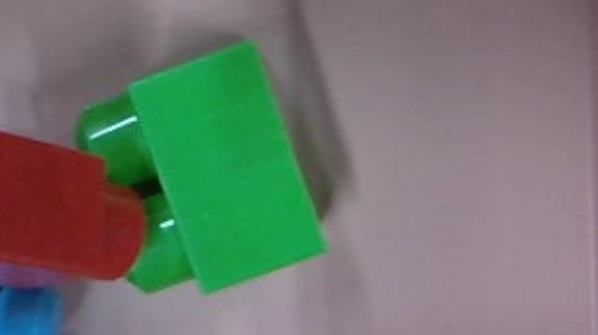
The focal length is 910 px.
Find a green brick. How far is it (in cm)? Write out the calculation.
Pixel: (199, 126)
Edge pixels: (160, 72), (236, 282)
Size in pixels = sqrt((236 - 160)^2 + (282 - 72)^2) = 223 px
Physical size: about 6.2 cm
Depth = focal length * physical size / size in pixels = 910 * 6.2 / 223 = 25.3 cm
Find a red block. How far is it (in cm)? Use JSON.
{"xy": [14, 210], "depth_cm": 20.9}
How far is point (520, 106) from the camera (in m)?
0.281
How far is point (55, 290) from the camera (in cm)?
27.3
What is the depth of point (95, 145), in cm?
25.9
